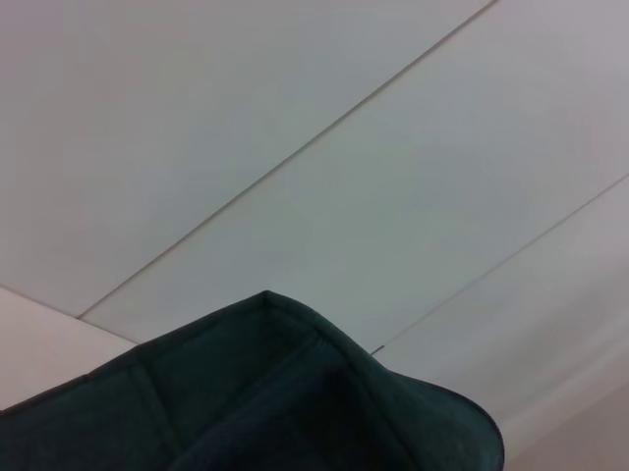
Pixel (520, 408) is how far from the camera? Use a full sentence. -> From where the picture was taken, pixel (520, 408) is about 46.1 in away.
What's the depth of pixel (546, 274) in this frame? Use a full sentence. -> The z-distance from the camera to pixel (546, 274) is 30.3 in.
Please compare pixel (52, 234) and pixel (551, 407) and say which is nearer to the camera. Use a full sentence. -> The nearer to the camera, of pixel (52, 234) and pixel (551, 407), is pixel (52, 234).
